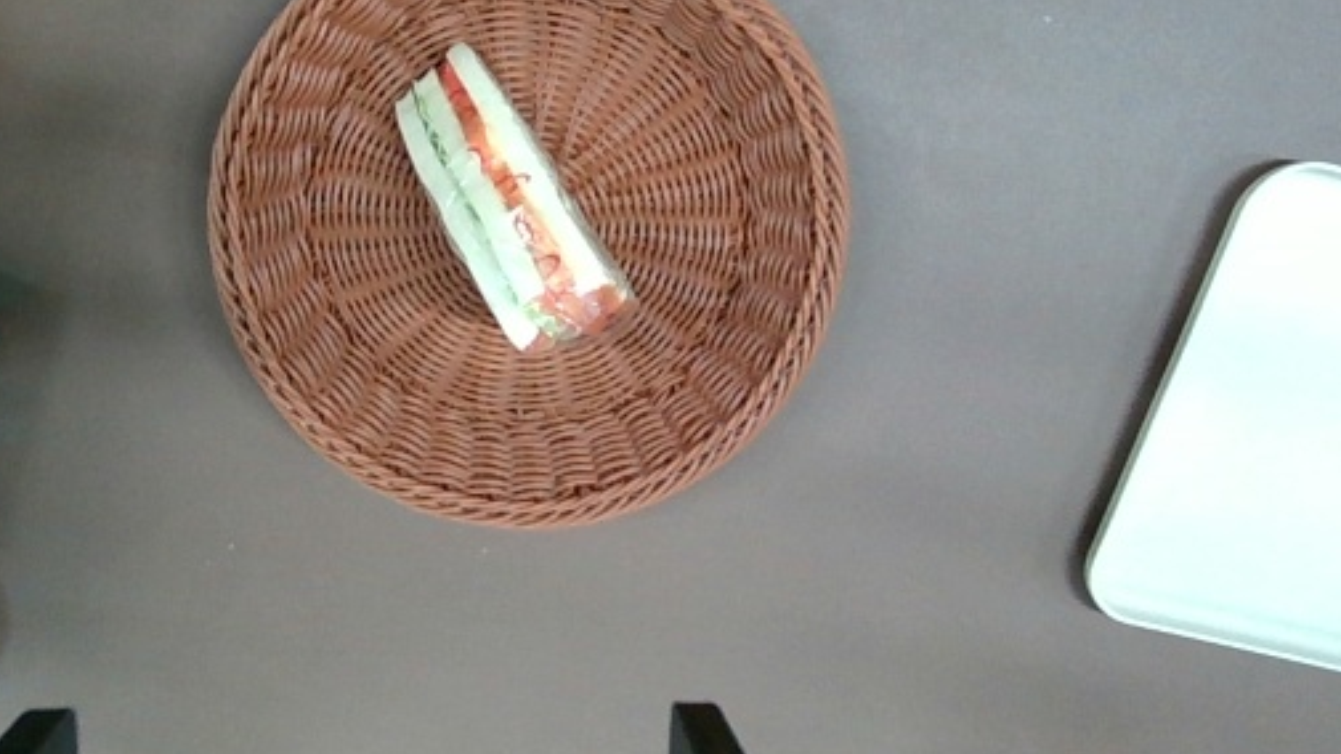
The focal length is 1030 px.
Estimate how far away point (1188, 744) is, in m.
0.599
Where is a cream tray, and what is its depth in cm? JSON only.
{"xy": [1254, 450], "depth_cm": 55.3}
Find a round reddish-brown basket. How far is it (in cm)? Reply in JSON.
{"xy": [726, 373], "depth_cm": 51.5}
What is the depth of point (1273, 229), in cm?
52.5
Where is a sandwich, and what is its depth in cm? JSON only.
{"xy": [505, 197], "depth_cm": 42.8}
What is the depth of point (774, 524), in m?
0.567
